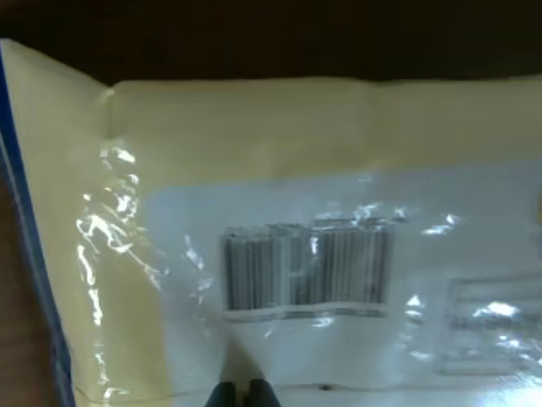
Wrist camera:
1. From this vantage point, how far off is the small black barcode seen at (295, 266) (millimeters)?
96 mm
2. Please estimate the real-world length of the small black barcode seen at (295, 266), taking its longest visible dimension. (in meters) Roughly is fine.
0.03 m
